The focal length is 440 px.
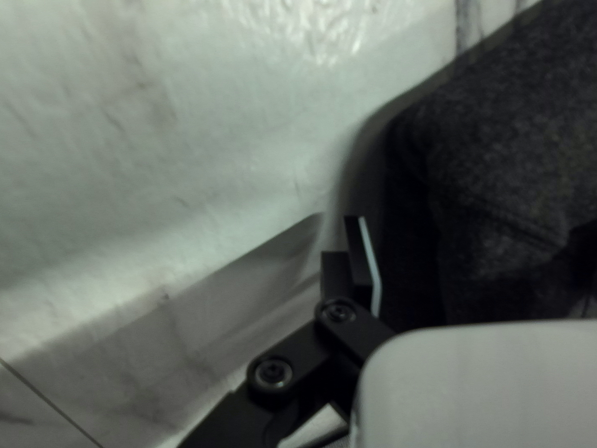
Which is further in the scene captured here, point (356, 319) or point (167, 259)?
point (167, 259)

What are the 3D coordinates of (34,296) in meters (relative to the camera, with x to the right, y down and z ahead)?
(-0.063, 0.017, 0.106)

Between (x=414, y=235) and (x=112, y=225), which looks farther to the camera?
(x=414, y=235)

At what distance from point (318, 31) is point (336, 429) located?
287 millimetres

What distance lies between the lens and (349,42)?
0.389 ft

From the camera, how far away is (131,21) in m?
0.083

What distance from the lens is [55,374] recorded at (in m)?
0.126

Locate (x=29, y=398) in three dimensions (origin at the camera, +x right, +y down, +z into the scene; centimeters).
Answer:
(-7.6, 4.9, 12.5)

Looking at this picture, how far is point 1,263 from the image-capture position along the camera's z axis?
0.316ft

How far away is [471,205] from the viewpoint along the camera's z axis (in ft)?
0.416

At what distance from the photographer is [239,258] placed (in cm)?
14.5

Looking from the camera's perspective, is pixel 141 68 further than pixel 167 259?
No

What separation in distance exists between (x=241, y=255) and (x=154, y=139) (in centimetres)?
5.5

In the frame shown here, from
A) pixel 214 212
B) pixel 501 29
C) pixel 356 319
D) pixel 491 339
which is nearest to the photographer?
pixel 491 339

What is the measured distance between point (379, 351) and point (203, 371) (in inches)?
4.54

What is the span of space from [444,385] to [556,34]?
4.93 inches

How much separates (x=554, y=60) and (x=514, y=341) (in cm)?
10.0

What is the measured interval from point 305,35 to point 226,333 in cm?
11.0

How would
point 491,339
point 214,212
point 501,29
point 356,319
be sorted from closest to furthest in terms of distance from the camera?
point 491,339
point 356,319
point 214,212
point 501,29

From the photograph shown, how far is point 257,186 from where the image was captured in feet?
0.427

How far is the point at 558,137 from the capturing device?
127 mm

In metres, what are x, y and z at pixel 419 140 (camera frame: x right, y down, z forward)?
(0.037, -0.026, 0.135)

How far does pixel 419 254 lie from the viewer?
163 mm
